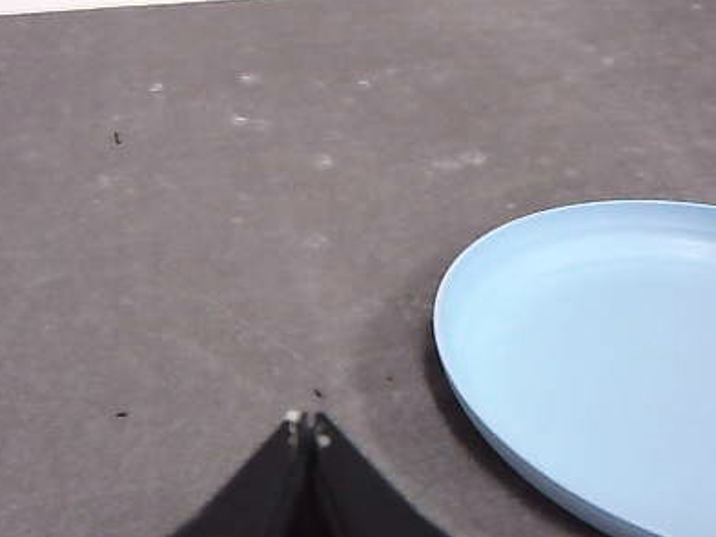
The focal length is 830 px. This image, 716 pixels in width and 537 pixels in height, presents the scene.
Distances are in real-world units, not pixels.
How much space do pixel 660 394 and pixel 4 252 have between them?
0.966 ft

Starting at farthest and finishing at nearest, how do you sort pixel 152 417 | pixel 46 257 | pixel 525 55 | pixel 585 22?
pixel 585 22 → pixel 525 55 → pixel 46 257 → pixel 152 417

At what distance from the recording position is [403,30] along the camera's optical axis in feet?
2.203

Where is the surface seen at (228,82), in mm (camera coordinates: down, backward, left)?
(-130, -574, 90)

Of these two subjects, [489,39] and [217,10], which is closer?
[489,39]

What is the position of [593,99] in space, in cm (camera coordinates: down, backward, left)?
(-11.1, -55.7, -15.4)

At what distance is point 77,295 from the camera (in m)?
0.361

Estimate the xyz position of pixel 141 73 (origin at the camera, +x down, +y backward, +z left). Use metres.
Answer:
(-0.139, -0.585, 0.155)

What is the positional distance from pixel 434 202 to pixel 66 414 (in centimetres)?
22.1

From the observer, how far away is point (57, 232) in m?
0.405

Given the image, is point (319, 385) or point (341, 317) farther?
point (341, 317)

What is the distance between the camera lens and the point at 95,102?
1.778ft

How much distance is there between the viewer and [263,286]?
37.1 centimetres

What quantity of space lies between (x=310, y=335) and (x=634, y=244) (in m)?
0.154

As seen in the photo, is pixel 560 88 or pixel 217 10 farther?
pixel 217 10

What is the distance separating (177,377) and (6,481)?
0.073 metres

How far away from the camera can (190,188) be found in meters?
0.445

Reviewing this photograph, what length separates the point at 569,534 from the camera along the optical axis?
26.2cm

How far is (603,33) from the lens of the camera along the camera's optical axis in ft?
2.184

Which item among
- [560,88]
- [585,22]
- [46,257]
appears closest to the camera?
[46,257]

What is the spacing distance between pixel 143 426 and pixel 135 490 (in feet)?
0.098

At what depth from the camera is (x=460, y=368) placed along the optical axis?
0.991 feet

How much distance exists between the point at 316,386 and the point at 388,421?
32mm
